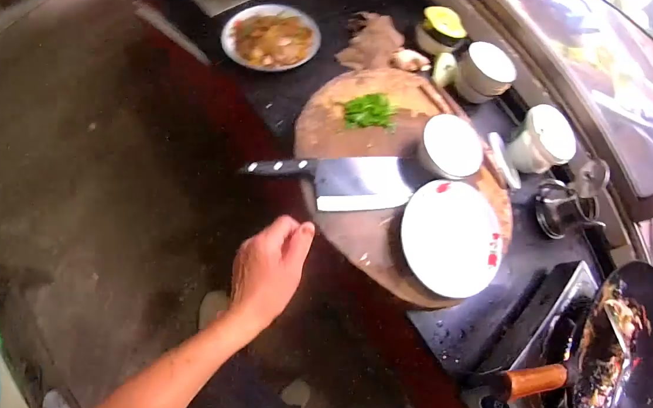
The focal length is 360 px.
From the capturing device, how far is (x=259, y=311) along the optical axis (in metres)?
0.336

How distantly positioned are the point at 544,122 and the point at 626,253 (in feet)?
1.207

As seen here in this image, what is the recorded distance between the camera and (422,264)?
0.503 m

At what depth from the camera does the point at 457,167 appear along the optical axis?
20.79 inches

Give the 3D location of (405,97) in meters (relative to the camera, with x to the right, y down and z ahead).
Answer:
(0.140, -0.189, 0.603)

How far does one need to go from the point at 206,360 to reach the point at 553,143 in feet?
2.247

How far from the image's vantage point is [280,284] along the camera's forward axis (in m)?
0.351

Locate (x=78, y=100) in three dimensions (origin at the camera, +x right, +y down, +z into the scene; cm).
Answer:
(-102.6, -47.3, 121.3)

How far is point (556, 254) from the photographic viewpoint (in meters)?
0.666

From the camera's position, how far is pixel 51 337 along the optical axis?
2.964 ft

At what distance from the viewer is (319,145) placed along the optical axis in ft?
1.818

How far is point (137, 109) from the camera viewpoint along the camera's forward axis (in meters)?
1.208

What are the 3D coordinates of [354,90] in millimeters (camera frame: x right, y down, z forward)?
(49, -194, 591)

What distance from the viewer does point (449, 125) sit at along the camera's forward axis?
537 mm

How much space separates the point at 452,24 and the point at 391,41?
0.480 ft
